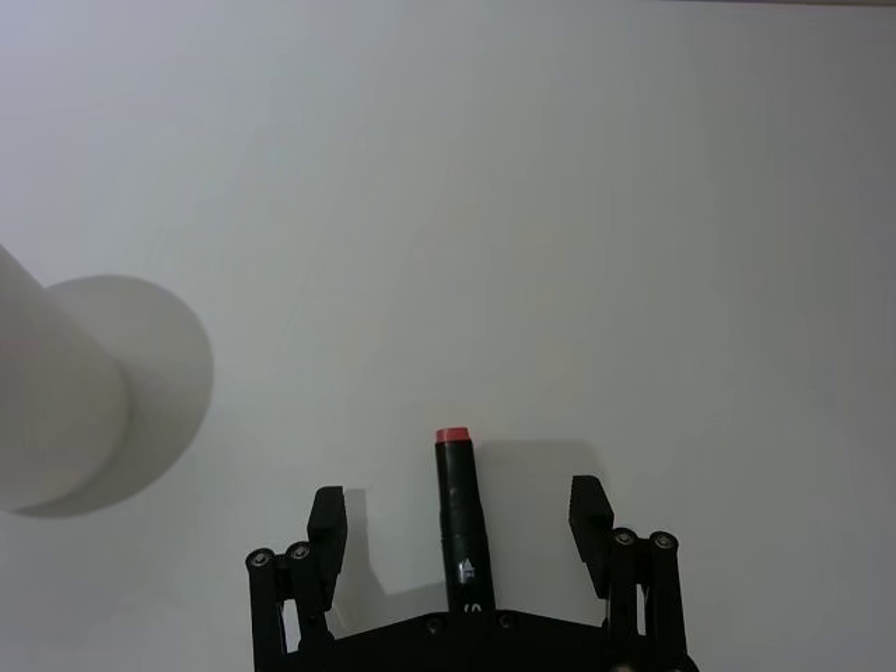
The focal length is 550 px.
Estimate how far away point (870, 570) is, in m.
0.21
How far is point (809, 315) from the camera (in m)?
0.25
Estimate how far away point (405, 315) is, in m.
0.23
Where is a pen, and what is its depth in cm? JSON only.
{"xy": [455, 508], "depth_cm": 18.9}
